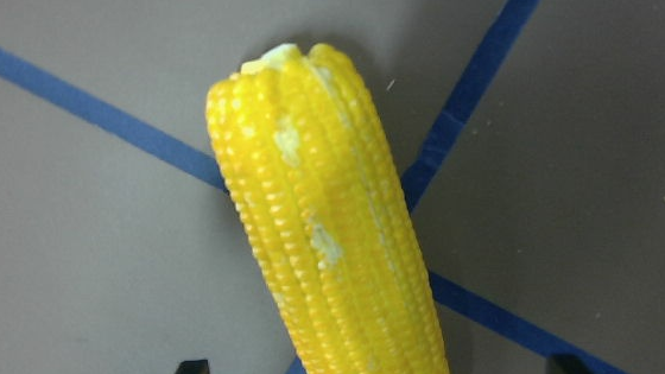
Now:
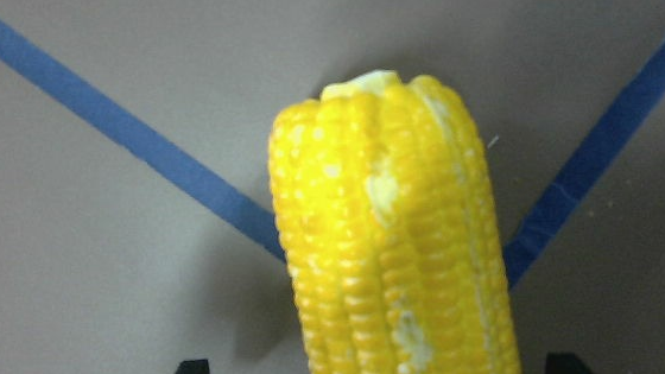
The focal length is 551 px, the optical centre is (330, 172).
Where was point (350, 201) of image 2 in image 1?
[266, 151]
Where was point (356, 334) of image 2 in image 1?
[286, 245]
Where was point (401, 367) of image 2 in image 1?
[320, 264]
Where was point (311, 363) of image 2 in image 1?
[262, 270]
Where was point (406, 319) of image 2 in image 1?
[318, 230]
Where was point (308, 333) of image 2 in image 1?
[254, 249]
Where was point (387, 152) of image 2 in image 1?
[287, 112]
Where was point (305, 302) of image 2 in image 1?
[249, 227]
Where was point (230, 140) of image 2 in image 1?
[182, 109]
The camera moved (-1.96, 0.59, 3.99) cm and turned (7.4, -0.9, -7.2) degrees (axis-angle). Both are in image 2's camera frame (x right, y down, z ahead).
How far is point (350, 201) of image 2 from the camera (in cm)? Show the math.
In image 1: (266, 151)
Lens distortion: small
Without the rotation = (266, 151) rotated by (-7.4, 0.9, 7.2) degrees = (273, 215)
Parallax in x = 273 − 350 = -77 px
Pixels from centre = 273 − 330 = -57 px
Depth = (focal length × move right − pixels from centre × move ahead) / parallax = (551 × (-1.96) − (-57) × 3.99) / (-77) = (-1079.96 − (-227.43)) / (-77) = -852.53 / (-77) = 11.1 cm
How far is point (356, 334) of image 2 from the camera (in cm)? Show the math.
In image 1: (286, 245)
Lens distortion: small
Without the rotation = (286, 245) rotated by (-7.4, 0.9, 7.2) degrees = (280, 313)
Parallax in x = 280 − 356 = -76 px
Pixels from centre = 280 − 330 = -50 px
Depth = (focal length × move right − pixels from centre × move ahead) / parallax = (551 × (-1.96) − (-50) × 3.99) / (-76) = (-1079.96 − (-199.5)) / (-76) = -880.46 / (-76) = 11.6 cm
